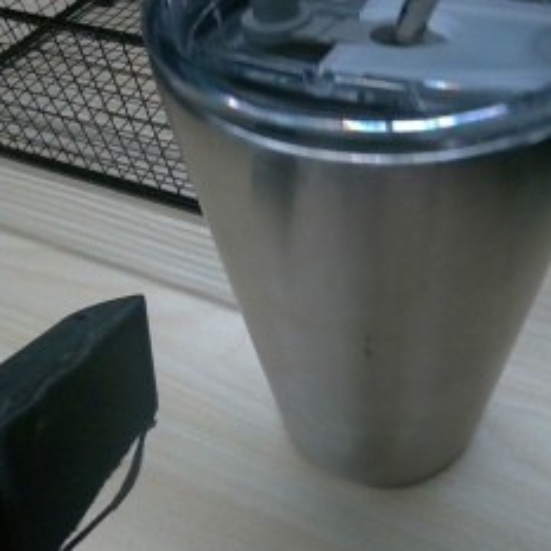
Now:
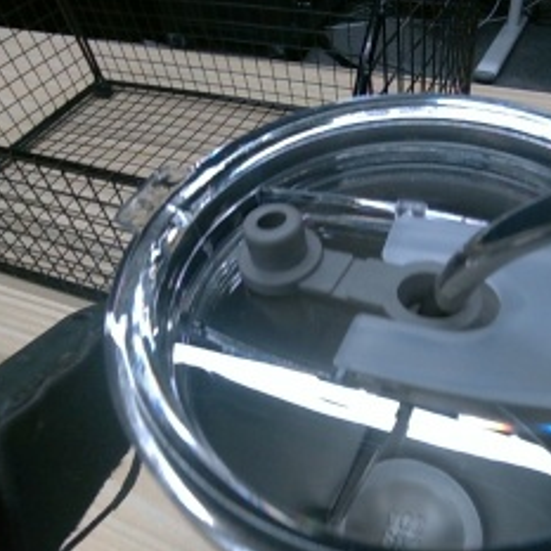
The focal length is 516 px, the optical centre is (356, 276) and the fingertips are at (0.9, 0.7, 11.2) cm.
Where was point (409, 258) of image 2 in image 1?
[379, 17]
